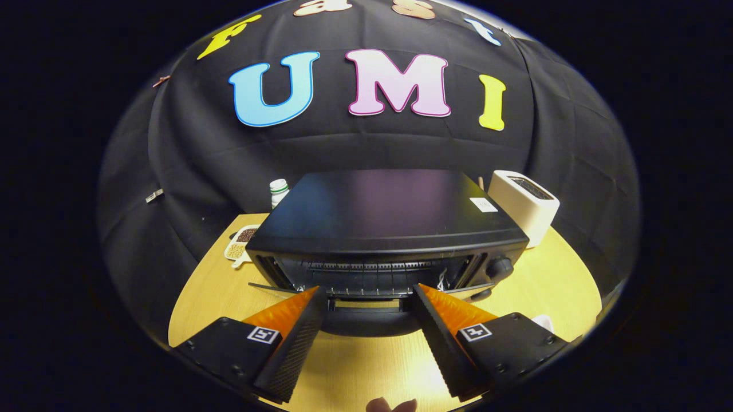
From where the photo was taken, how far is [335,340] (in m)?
0.242

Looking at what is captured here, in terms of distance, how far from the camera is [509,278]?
0.308m

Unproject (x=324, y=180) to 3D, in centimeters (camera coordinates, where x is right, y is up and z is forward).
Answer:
(-8.1, 6.6, 31.5)

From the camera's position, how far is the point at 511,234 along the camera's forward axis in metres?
0.174

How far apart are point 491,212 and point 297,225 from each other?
24.5 centimetres

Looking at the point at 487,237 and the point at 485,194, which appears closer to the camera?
the point at 487,237

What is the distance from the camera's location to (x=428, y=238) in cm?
17.7

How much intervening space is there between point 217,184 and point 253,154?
0.240 metres

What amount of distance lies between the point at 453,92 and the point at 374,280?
2.456 feet

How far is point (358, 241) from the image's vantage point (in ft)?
0.579

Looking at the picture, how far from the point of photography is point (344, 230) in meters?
0.193

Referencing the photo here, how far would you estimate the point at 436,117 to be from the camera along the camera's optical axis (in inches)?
22.52

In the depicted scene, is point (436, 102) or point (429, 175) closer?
point (429, 175)

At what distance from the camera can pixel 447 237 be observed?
0.581ft

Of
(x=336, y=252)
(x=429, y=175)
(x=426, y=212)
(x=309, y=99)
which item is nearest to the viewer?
(x=336, y=252)

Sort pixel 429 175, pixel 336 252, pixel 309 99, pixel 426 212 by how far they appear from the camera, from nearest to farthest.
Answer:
pixel 336 252 < pixel 426 212 < pixel 429 175 < pixel 309 99

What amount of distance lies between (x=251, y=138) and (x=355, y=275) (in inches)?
24.98

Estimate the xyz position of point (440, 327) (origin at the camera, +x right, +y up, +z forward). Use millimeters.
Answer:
(38, -71, 80)

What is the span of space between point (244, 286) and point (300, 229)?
0.983 feet

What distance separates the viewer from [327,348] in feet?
0.746

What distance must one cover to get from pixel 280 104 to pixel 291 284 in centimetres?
62.6

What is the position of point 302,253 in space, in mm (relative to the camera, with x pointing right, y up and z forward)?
(-66, -43, 166)
